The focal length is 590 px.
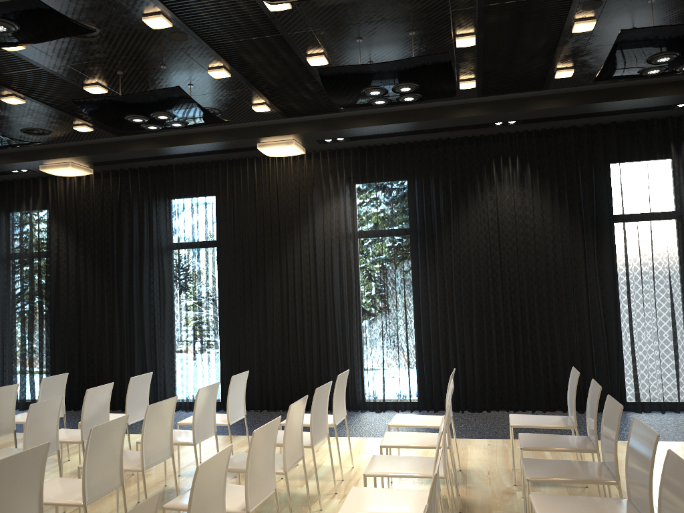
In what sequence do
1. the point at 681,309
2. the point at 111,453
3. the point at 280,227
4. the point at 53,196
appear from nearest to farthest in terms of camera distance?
the point at 111,453 < the point at 681,309 < the point at 280,227 < the point at 53,196

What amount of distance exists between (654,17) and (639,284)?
3.28 meters

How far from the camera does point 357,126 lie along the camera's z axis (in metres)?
7.07

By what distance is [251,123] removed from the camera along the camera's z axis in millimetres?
7261

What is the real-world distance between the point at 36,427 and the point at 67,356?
4.66 metres

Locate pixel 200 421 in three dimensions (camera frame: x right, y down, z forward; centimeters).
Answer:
(-111, 129, 465)

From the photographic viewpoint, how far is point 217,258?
27.0 ft

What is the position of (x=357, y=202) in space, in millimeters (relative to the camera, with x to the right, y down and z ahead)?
(198, -710, 7820)

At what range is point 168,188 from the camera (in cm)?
836

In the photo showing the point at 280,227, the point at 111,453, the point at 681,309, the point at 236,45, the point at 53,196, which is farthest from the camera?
the point at 53,196

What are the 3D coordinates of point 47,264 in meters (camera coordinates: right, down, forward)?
(-4.32, 0.11, 8.70)

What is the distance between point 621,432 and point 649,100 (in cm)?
357

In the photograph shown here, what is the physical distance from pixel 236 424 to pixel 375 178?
3566mm

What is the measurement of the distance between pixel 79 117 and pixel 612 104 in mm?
5996

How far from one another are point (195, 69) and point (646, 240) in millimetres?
5408

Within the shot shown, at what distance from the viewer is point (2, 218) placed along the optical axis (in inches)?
356

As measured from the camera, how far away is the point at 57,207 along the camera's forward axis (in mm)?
8854

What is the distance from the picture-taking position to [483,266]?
24.4ft

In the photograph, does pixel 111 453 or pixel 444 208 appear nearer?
pixel 111 453

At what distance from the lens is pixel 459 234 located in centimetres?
755

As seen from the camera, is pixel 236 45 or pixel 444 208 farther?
pixel 444 208

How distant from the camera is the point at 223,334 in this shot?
803 centimetres

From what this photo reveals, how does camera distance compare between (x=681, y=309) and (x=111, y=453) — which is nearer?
(x=111, y=453)
